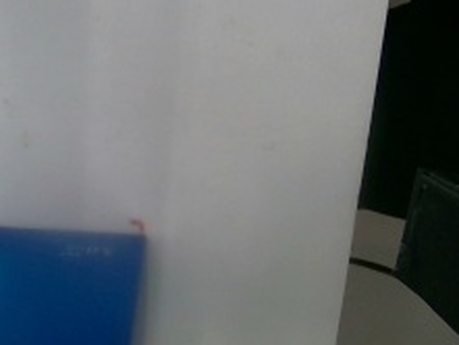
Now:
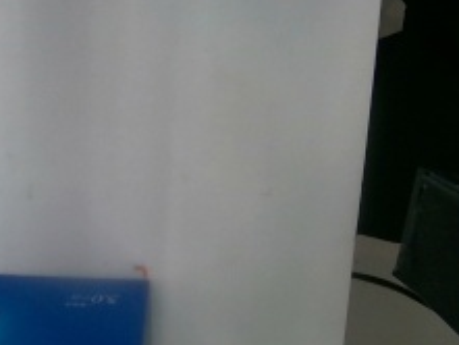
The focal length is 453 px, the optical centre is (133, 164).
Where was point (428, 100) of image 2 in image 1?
[436, 69]
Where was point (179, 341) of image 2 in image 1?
[174, 300]
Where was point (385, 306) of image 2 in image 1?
[377, 294]
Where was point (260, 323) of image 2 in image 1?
[257, 283]
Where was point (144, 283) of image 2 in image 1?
[140, 238]
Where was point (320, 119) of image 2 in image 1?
[328, 71]
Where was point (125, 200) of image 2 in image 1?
[124, 151]
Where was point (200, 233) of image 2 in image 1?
[199, 188]
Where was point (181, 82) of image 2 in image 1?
[186, 27]
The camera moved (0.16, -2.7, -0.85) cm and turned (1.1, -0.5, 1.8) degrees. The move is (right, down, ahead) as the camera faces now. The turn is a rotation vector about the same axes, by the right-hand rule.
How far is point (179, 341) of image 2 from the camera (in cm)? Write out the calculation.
In image 1: (174, 300)
Lens distortion: small
With the camera's turn undone = (174, 300) rotated by (-1.1, 0.5, -1.8) degrees = (183, 308)
Parallax in y = 308 − 341 = -33 px
Pixels from centre = 308 − 164 = 144 px
Depth = (focal length × move down − pixels from centre × move ahead) ÷ parallax = (453 × (-2.7) − 144 × (-0.85)) ÷ (-33) = (-1223.1 − (-122.4)) ÷ (-33) = -1100.7 ÷ (-33) = 33.4 cm
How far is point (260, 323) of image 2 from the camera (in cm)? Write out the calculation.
In image 1: (257, 283)
Lens distortion: small
With the camera's turn undone = (257, 283) rotated by (-1.1, 0.5, -1.8) degrees = (266, 289)
Parallax in y = 289 − 323 = -34 px
Pixels from centre = 289 − 164 = 125 px
Depth = (focal length × move down − pixels from centre × move ahead) ÷ parallax = (453 × (-2.7) − 125 × (-0.85)) ÷ (-34) = (-1223.1 − (-106.25)) ÷ (-34) = -1116.85 ÷ (-34) = 32.8 cm
